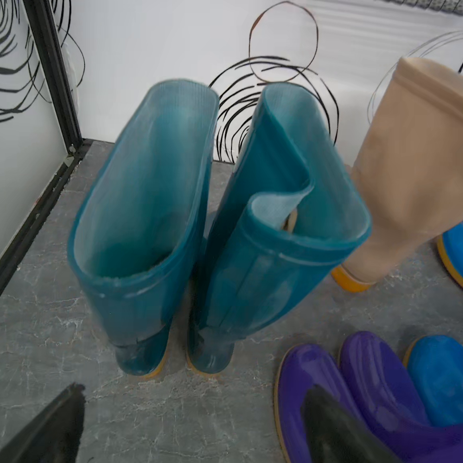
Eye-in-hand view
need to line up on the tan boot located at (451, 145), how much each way 0.255 metres right and 0.049 metres up, then it's aligned.
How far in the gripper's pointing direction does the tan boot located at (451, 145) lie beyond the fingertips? About 0.215 metres along the axis.
